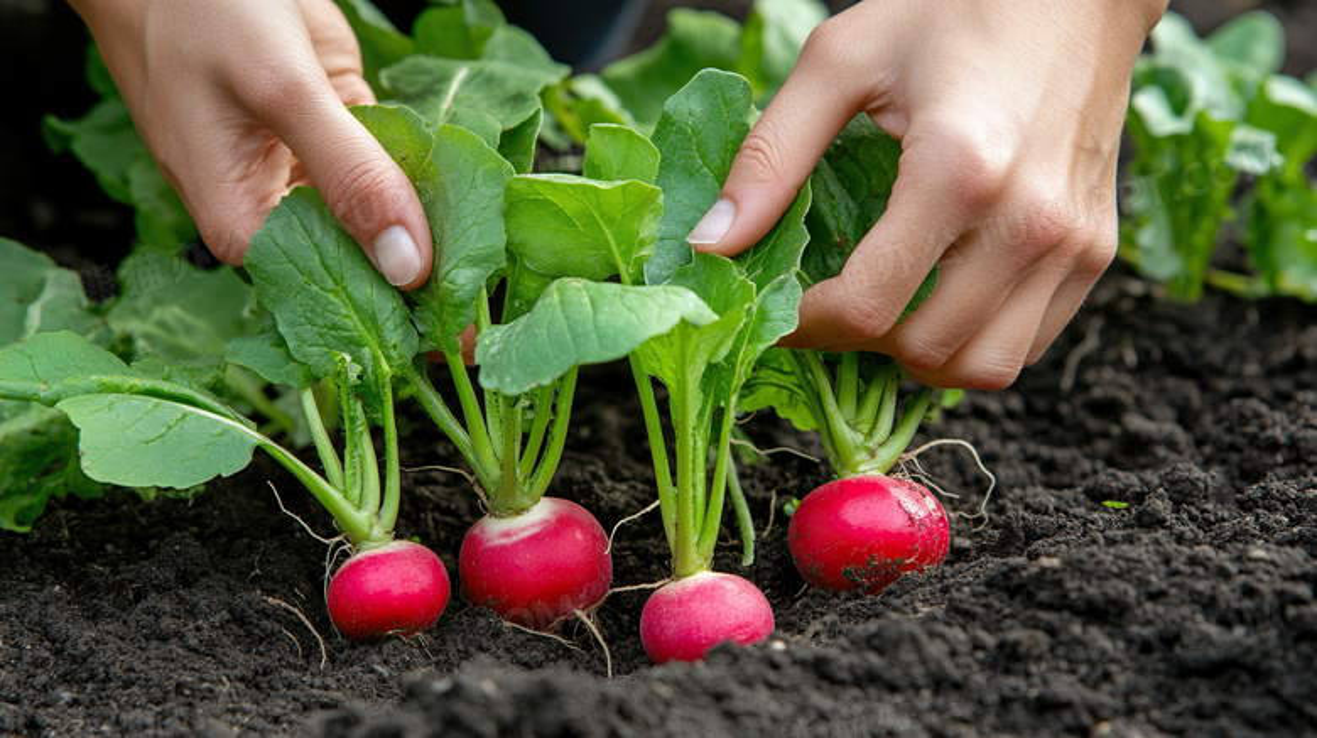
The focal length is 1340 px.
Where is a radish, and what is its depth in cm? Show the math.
Position in the image: (861, 460)
Endpoints: (833, 355), (883, 588)
Apparent size = sqrt((883 - 833)**2 + (588 - 355)**2) = 238 px
True size ~ 7.4 cm
Distance from the camera = focal length * true size / apparent size = 1340 * 7.4 / 238 = 41.7 cm
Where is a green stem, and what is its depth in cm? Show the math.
Position in the image: (686, 478)
Endpoints: (684, 382), (686, 576)
Apparent size = sqrt((686 - 684)**2 + (576 - 382)**2) = 194 px
True size ~ 5.7 cm
Distance from the camera = focal length * true size / apparent size = 1340 * 5.7 / 194 = 39.4 cm
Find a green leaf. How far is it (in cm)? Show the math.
Position in the image: (579, 330)
Endpoints: (476, 362), (696, 296)
Apparent size = sqrt((696 - 476)**2 + (362 - 296)**2) = 230 px
True size ~ 6.0 cm
Distance from the camera = focal length * true size / apparent size = 1340 * 6.0 / 230 = 35.0 cm
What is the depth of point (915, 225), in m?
0.395
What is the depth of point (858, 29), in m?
0.412
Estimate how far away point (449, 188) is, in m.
0.405
